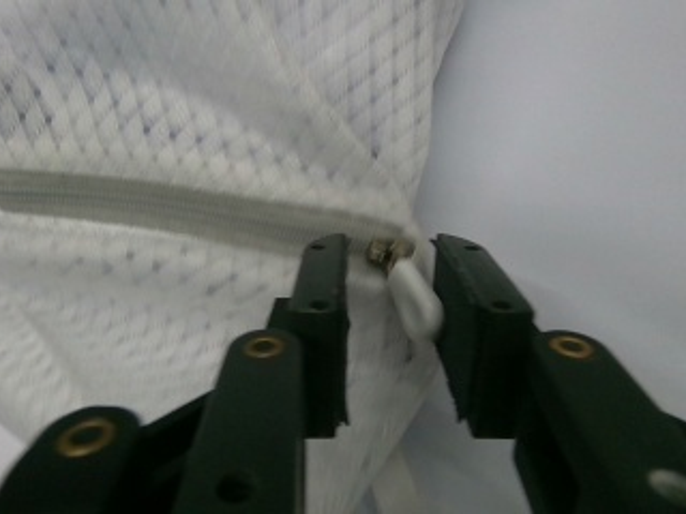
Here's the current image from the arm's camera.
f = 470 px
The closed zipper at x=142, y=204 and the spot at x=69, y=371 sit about six centimetres from each other.
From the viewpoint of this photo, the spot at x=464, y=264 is nine centimetres away.
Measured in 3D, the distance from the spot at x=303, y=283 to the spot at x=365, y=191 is four centimetres.
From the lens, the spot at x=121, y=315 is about fourteen centimetres away.
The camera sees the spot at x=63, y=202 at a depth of fourteen centimetres.
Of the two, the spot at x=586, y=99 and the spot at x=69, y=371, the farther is the spot at x=586, y=99.
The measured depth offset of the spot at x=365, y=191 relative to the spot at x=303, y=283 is four centimetres.
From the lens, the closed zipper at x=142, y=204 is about fourteen centimetres away.
